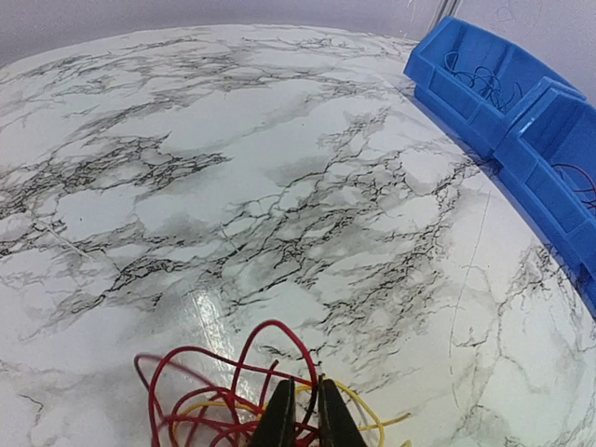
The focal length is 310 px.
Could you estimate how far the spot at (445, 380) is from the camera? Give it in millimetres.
About 148 millimetres from the camera.

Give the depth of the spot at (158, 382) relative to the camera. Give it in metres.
The spot at (158, 382) sits about 0.121 metres away.

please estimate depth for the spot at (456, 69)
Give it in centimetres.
Around 34.9 centimetres.

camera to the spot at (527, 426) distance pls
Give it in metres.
It's about 0.134 metres away.

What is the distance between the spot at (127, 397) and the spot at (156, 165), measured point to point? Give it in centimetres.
About 14.9 centimetres, straight-line.

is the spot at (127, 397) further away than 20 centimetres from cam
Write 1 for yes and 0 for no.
0

